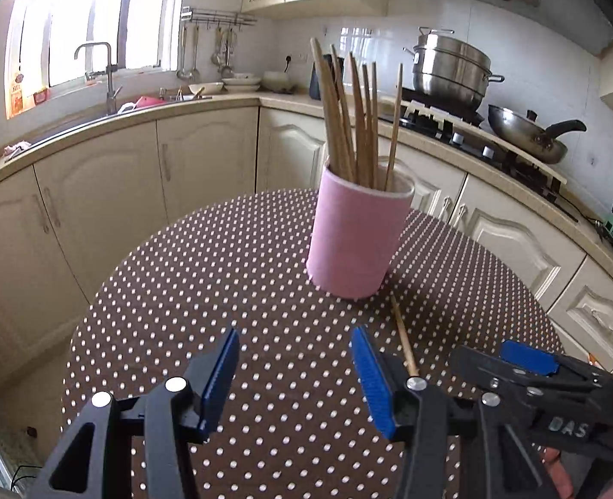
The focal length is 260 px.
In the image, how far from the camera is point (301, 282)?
26.0 cm

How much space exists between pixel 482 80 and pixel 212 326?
3.308ft

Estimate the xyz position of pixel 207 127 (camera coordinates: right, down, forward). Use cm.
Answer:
(-35.3, -45.4, 84.6)

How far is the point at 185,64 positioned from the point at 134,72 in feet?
0.937

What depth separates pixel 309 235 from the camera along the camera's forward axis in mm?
328

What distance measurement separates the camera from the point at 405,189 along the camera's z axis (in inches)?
8.93

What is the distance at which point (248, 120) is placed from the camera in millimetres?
964

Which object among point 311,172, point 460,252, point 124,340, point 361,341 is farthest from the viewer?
point 311,172

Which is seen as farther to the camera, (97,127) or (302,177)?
(302,177)

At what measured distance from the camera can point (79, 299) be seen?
2.275 feet

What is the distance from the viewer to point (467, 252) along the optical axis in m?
0.353

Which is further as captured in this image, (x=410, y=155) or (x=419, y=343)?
(x=410, y=155)

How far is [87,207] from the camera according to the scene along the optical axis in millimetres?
616

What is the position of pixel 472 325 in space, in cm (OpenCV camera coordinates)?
(18.1, 7.9, 23.7)

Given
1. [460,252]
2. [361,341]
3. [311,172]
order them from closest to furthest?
[361,341]
[460,252]
[311,172]

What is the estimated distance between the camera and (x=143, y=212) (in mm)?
804

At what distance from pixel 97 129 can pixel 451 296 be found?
920mm

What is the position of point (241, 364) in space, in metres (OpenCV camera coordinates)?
(-0.048, 0.085, 0.180)

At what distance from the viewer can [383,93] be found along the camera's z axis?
45.90 inches

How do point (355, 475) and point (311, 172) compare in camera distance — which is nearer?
point (355, 475)

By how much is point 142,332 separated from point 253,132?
1002mm

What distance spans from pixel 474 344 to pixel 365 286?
0.440ft

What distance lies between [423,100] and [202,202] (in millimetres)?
900
